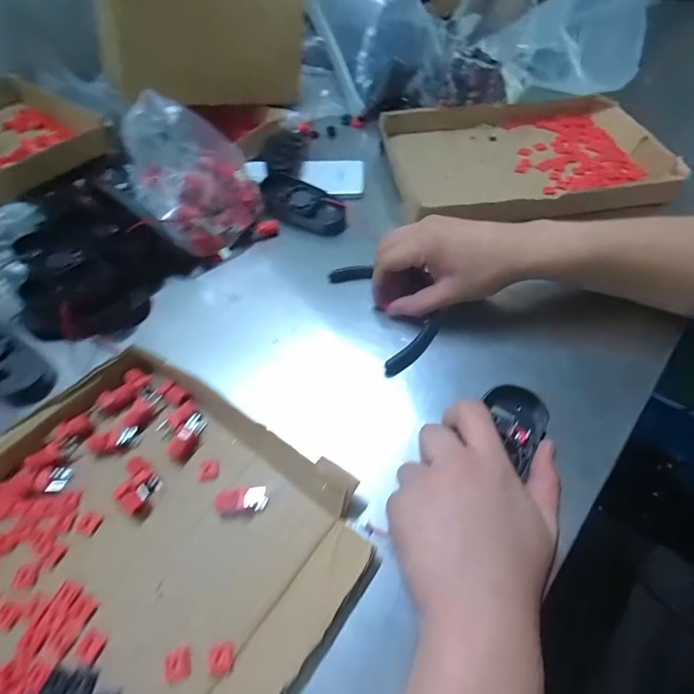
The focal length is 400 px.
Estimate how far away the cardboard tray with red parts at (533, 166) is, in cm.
50.8
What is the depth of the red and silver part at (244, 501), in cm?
28.5
